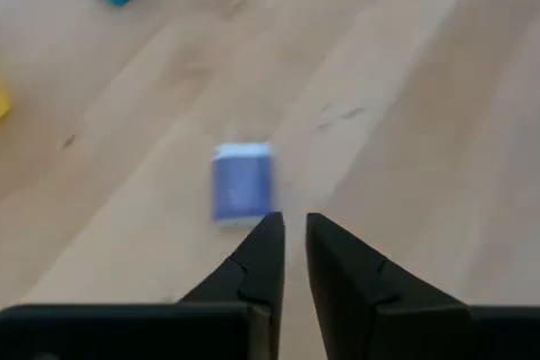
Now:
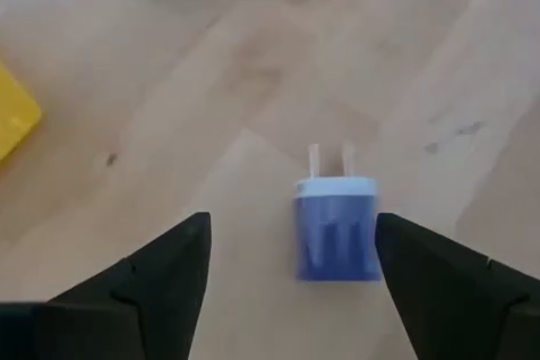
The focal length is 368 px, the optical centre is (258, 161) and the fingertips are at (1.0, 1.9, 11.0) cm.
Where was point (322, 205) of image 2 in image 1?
[234, 164]
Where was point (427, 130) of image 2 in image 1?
[318, 115]
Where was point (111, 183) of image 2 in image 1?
[69, 160]
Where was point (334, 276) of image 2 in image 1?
[241, 214]
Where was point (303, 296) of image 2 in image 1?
[217, 232]
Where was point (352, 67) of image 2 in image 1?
[264, 68]
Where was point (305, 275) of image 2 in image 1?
[219, 215]
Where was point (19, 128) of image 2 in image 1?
out of view
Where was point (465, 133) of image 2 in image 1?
[347, 117]
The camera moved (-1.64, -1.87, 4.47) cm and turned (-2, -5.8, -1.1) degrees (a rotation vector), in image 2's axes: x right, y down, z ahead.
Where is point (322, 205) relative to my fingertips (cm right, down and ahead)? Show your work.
Match in image 1: (234, 164)
Lens distortion: small
With the camera's turn undone = (234, 164) rotated by (2, 5.8, 1.1) degrees = (271, 151)
Shift in y = 151 - 205 = -54 px
Pixels from centre = 151 - 161 = -10 px
Depth = (focal length · move down - pixels from centre · move ahead) / shift = (368 · (-1.87) - (-10) · 4.47) / (-54) = (-688.16 - (-44.7)) / (-54) = -643.46 / (-54) = 11.9 cm
Right of the camera = (x - centre x) · depth / focal length = (322 - 258) · 11.9 / 368 = 2.1 cm
Down from the camera = (y - centre y) · depth / focal length = (205 - 161) · 11.9 / 368 = 1.4 cm
From the fingertips = (right, down, depth) - fingertips = (2.1, 1.4, 11.9) - (1.0, 1.9, 11.0) = (1.1, -0.5, 0.9) cm
Would the fingertips close on that exact spot? maybe
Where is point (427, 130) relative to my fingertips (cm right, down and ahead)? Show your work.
Match in image 1: (318, 115)
Lens distortion: small
With the camera's turn undone = (318, 115) rotated by (2, 5.8, 1.1) degrees = (358, 102)
Shift in x = 358 - 427 = -69 px
Pixels from centre = 358 - 258 = 100 px
Depth = (focal length · move right - pixels from centre · move ahead) / shift = (368 · (-1.64) - 100 · 4.47) / (-69) = (-603.52 - 447) / (-69) = -1050.52 / (-69) = 15.2 cm
Right of the camera = (x - centre x) · depth / focal length = (427 - 258) · 15.2 / 368 = 7.0 cm
Down from the camera = (y - centre y) · depth / focal length = (130 - 161) · 15.2 / 368 = -1.3 cm
From the fingertips = (right, down, depth) - fingertips = (7.0, -1.3, 15.2) - (1.0, 1.9, 11.0) = (6.0, -3.2, 4.2) cm
Would the fingertips close on that exact spot? no
